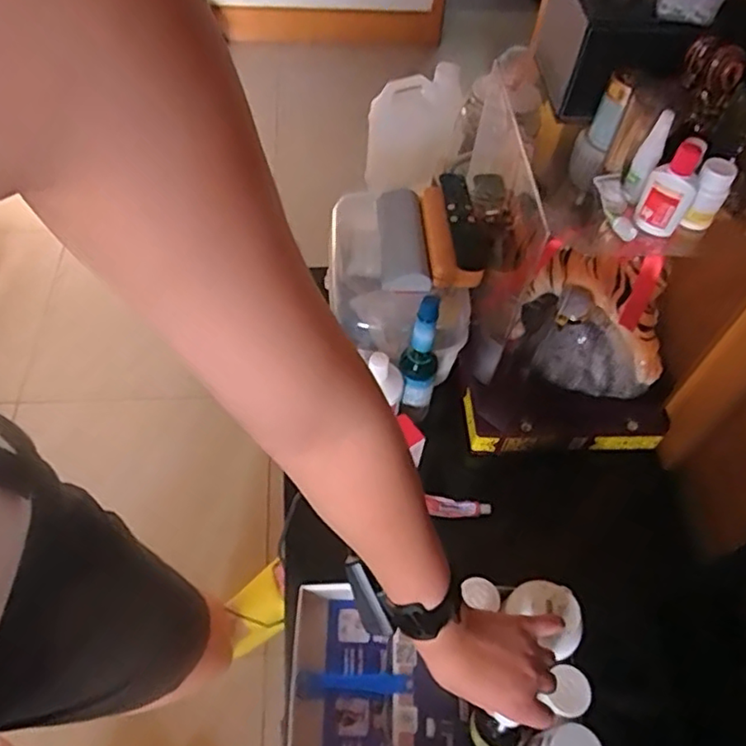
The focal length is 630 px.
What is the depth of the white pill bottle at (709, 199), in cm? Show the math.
Opposite edges: (724, 158), (695, 231)
True size ≈ 7.0 cm
Apparent size = √((724 − 695)² + (231 − 158)²) = 79 px
Depth = focal length × true size ÷ apparent size = 630 × 7.0 ÷ 79 = 55.8 cm
